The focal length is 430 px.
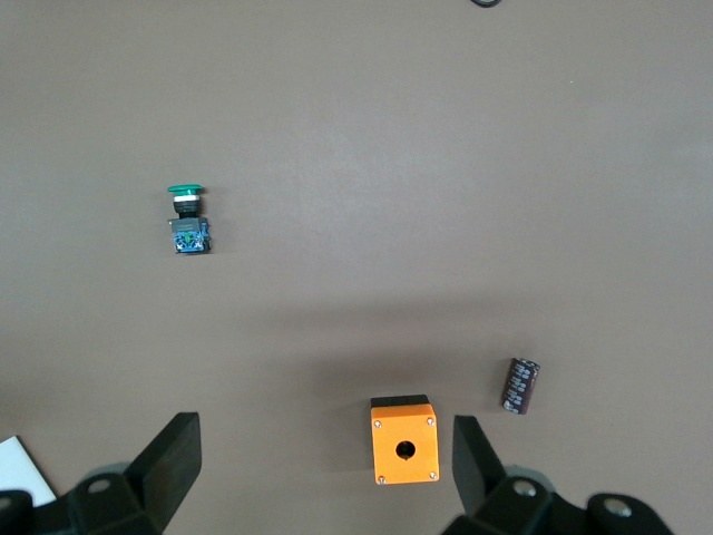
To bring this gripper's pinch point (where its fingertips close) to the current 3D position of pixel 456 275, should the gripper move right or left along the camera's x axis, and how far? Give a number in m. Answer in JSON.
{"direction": "right", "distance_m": 0.129}

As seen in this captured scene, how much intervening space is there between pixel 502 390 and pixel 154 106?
54.9 cm

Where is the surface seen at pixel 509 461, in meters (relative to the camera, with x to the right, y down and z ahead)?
(0.191, 0.245, 0.545)

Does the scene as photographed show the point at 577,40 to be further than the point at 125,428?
No

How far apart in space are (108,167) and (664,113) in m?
0.669

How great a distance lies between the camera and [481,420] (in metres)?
0.541

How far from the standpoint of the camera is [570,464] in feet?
1.787

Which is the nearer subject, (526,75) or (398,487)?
(526,75)

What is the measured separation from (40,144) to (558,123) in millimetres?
622

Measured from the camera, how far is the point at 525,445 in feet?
1.781

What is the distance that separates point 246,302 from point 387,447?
0.237 meters

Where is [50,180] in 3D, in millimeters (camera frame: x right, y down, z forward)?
(-375, -108, 519)

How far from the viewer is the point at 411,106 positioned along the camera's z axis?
50.9cm

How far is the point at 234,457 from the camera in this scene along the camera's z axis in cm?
54.6

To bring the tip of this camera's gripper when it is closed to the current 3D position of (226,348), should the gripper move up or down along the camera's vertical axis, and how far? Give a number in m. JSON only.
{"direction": "down", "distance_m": 0.038}

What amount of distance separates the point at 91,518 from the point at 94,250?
512 millimetres

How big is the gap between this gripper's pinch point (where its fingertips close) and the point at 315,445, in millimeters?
416

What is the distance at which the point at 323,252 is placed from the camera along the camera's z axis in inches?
20.64

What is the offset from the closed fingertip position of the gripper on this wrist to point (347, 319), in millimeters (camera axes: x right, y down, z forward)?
(-4, 2, 367)

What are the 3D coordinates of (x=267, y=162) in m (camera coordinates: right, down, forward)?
(-0.109, -0.128, 0.516)

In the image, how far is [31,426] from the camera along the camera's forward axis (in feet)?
1.785

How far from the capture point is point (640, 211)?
0.518 metres

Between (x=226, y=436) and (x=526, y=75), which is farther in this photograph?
(x=226, y=436)

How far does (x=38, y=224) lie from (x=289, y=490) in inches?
17.94

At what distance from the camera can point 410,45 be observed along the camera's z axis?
50.4cm
